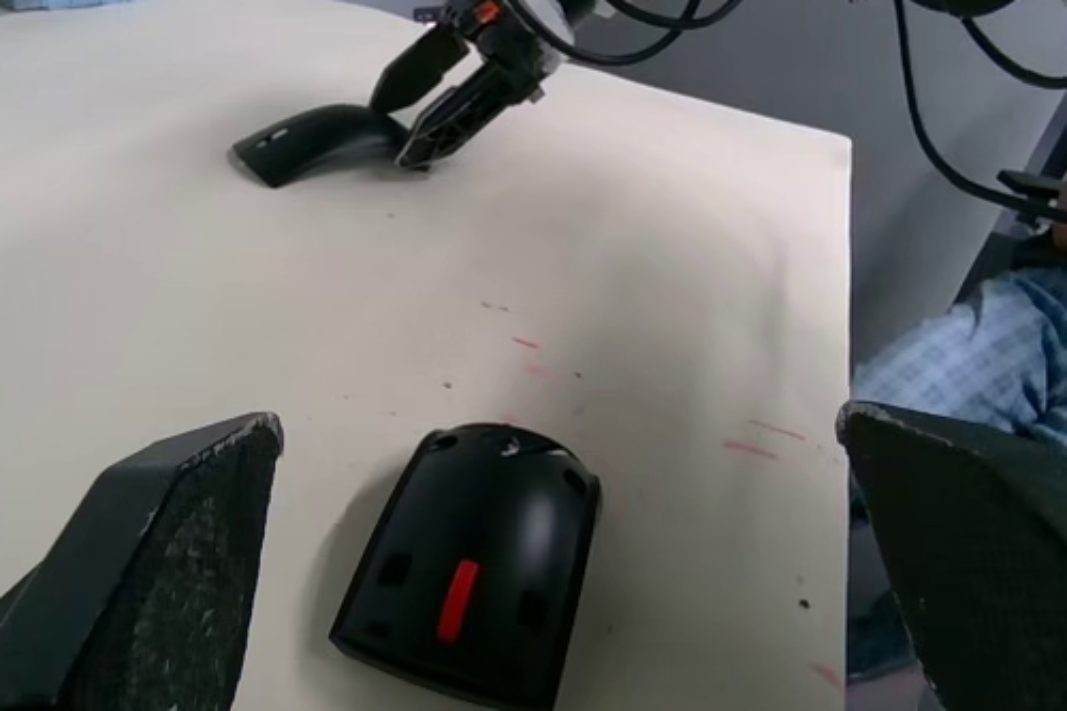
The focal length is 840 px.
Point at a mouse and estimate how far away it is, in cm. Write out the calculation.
Pixel: (466, 588)
Edge pixels: (375, 525), (578, 592)
Span in pixels = √((578 − 375)² + (592 − 525)²) = 214 px
Actual span ≈ 5.7 cm
Distance = focal length × actual span / span in pixels = 840 × 5.7 / 214 = 22.4 cm
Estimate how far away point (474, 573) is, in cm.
21.0
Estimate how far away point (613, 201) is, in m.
0.492
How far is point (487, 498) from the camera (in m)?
0.226
